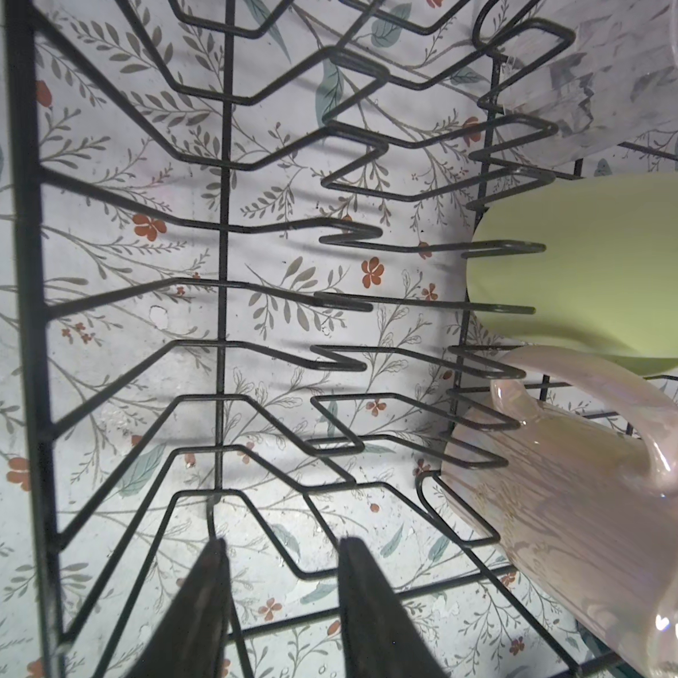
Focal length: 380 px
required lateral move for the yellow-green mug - Right.
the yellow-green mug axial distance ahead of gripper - 7.6 cm.
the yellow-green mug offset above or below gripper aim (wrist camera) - 4.1 cm up.
